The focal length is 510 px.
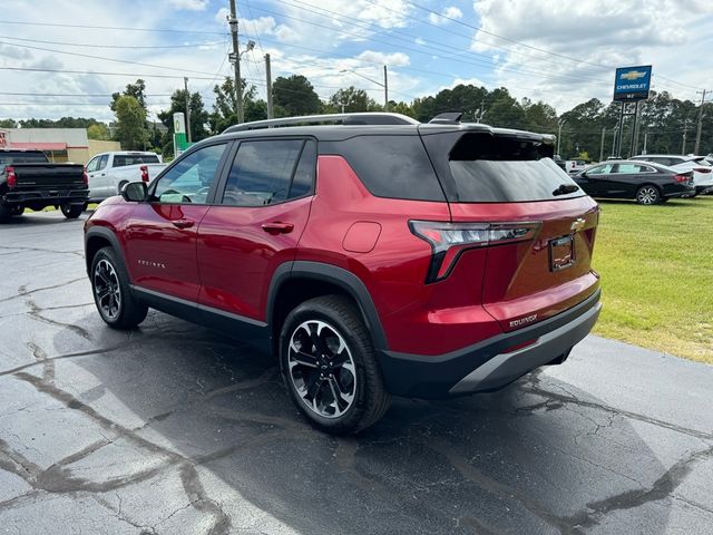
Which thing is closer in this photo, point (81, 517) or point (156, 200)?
point (81, 517)

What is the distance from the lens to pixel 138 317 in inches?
197

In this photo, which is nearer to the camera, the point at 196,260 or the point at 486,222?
the point at 486,222

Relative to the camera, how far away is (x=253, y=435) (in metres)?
3.20

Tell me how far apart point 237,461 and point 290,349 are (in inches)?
29.0

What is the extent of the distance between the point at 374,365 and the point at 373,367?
0.01m

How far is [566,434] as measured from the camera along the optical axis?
10.6ft

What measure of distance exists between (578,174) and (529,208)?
17.6 meters

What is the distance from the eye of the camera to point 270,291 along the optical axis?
10.9 feet

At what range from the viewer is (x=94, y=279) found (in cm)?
528

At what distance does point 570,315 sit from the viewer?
303 centimetres

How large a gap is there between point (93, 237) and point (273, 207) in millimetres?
2786

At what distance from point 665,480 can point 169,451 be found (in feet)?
9.08

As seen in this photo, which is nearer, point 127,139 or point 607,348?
point 607,348

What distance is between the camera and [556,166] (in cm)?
351

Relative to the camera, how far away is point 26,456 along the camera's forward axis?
9.72ft

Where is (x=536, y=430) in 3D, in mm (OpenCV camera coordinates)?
(1146, 1040, 3271)

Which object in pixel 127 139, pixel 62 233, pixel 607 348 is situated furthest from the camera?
pixel 127 139

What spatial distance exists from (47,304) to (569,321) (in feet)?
18.8

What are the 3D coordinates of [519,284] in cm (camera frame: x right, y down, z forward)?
(86, 9, 272)

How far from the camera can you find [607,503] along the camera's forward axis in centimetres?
258

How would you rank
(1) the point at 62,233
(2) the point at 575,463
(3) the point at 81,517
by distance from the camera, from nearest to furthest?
(3) the point at 81,517
(2) the point at 575,463
(1) the point at 62,233

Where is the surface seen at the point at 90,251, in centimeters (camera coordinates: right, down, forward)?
(-273, -17, 529)
